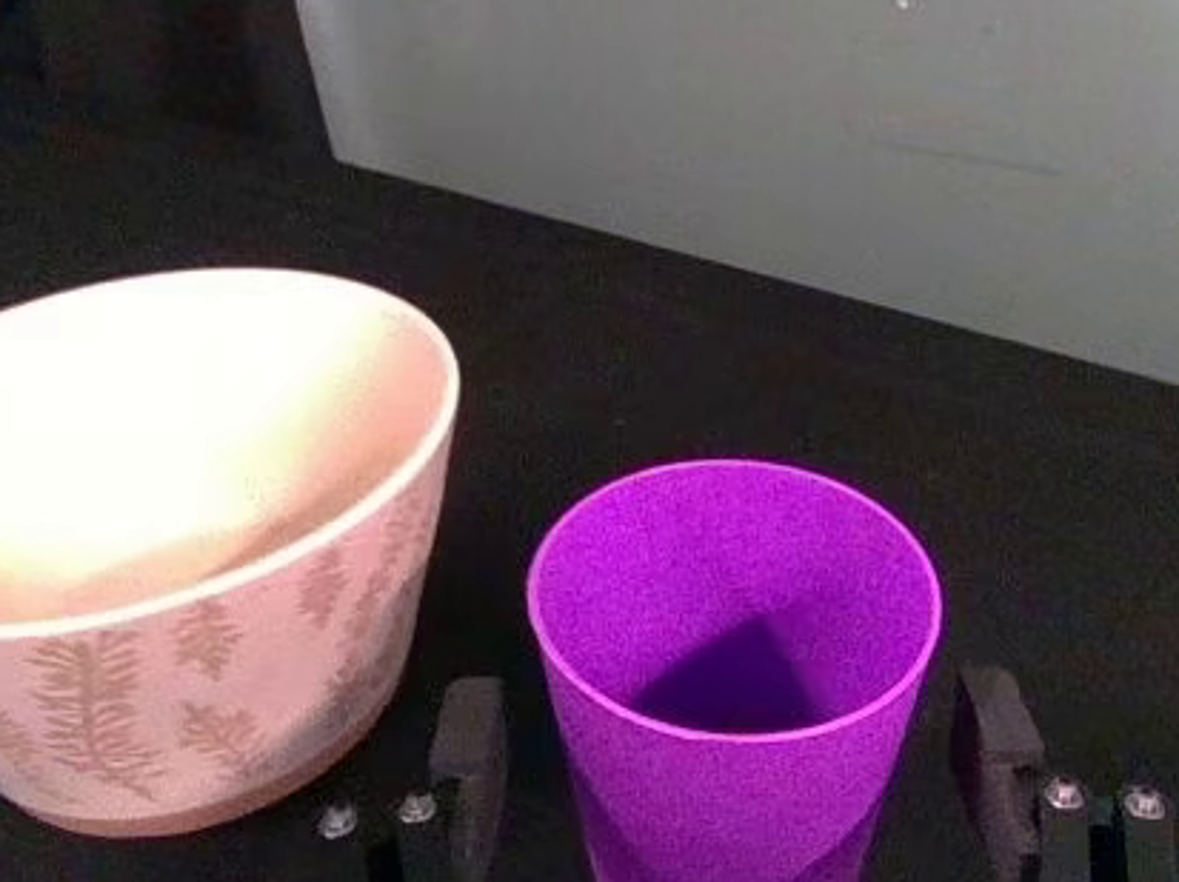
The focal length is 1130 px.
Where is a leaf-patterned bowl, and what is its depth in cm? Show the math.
Location: (118, 529)
Edge pixels: (44, 816), (131, 281)
Apparent size = sqrt((131 - 44)**2 + (816 - 281)**2) = 542 px
True size ~ 12.6 cm
Depth = focal length * true size / apparent size = 1130 * 12.6 / 542 = 26.3 cm
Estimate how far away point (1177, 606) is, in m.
0.290
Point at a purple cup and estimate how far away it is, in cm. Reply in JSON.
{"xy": [732, 615], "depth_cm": 21.2}
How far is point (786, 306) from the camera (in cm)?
42.2
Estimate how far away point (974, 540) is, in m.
0.314
